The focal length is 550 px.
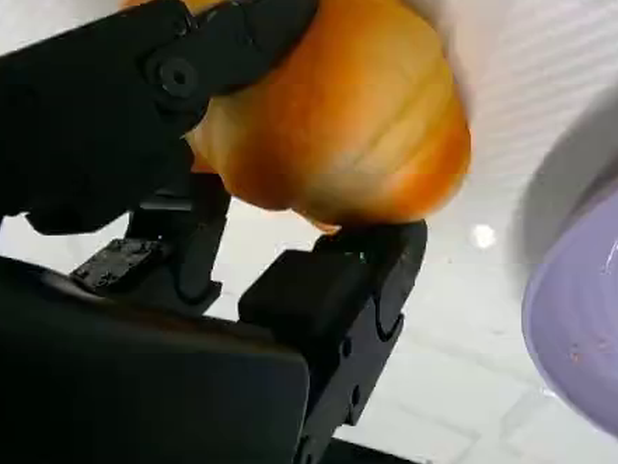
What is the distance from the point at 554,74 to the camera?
137 mm

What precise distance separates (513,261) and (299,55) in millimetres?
121

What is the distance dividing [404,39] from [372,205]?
0.119 ft

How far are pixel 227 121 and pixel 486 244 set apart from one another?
110 millimetres

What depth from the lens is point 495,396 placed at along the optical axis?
27.2 cm

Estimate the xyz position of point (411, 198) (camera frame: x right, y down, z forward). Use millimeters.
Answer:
(24, -8, 126)

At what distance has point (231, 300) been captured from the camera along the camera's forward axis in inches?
10.97

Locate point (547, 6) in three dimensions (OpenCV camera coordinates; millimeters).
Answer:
(55, -53, 125)

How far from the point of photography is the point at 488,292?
0.21 m

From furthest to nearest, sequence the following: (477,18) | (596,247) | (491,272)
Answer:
1. (491,272)
2. (596,247)
3. (477,18)

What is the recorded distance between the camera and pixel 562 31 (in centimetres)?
12.8

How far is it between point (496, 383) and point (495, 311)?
60 millimetres

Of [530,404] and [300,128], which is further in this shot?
[530,404]

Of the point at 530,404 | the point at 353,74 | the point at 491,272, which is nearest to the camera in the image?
the point at 353,74

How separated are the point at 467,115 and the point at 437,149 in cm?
3.1

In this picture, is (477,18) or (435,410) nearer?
(477,18)

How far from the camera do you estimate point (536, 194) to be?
6.58 inches

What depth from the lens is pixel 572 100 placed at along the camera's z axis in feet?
0.46

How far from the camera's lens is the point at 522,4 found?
0.416ft

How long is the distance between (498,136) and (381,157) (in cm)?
5.1

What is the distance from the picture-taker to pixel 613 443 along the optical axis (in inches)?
10.46

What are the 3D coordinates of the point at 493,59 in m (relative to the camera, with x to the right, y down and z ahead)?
(0.048, -0.045, 0.140)
